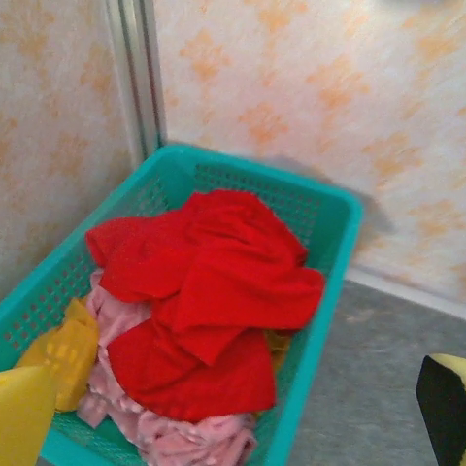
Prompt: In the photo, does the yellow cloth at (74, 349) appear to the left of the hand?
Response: Yes

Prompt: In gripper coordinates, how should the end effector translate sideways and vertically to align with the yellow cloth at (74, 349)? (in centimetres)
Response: Left 13.6cm, then down 15.8cm

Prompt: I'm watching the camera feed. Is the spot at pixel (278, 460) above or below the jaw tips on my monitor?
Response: Below

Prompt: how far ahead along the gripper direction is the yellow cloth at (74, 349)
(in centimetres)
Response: 17.7cm

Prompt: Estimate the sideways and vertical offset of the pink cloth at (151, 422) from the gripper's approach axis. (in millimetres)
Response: Left 67mm, then down 205mm

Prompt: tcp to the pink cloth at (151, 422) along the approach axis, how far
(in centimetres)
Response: 14.4cm

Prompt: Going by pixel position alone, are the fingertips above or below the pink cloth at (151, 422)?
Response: Above

